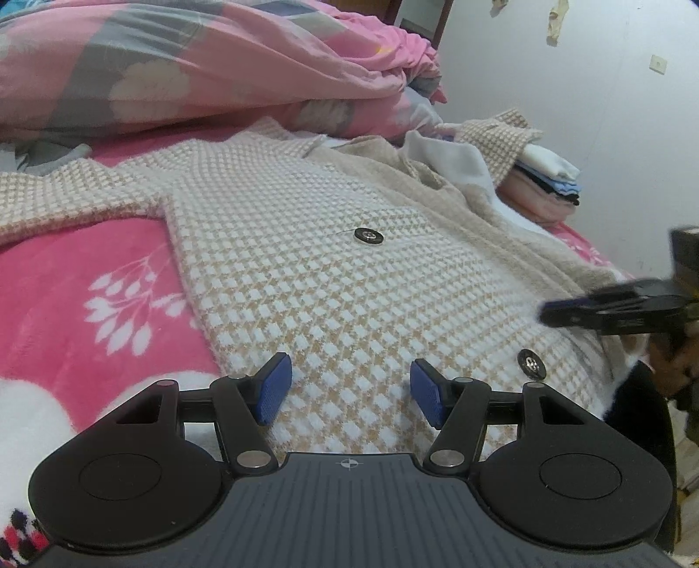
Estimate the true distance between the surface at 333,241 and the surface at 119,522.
24.5 centimetres
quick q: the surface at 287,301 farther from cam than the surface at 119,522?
yes
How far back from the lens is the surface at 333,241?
26.5 centimetres
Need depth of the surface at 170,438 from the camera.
6.0 centimetres
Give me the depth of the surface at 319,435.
12.6 centimetres
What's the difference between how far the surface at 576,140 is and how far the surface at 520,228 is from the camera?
66.9 centimetres
